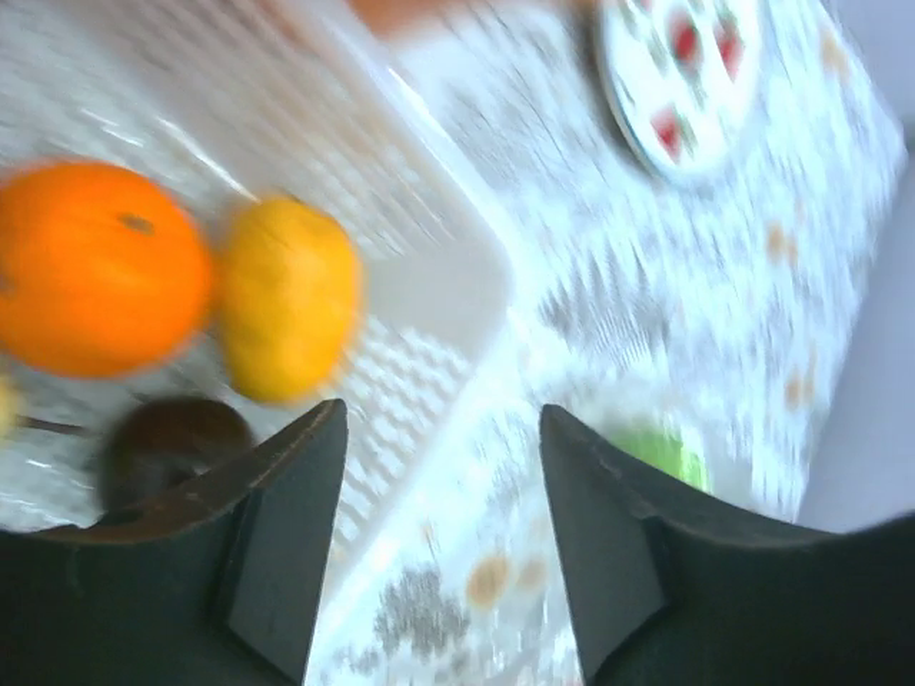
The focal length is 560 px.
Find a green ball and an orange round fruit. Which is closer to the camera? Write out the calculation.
Green ball: pixel (652, 446), depth ~ 42.4 cm
Orange round fruit: pixel (106, 265), depth ~ 18.3 cm
Comparison: 18.3 < 42.4
Closer: orange round fruit
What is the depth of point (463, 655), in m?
0.396
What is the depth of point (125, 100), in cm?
23.1
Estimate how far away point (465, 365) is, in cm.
35.7
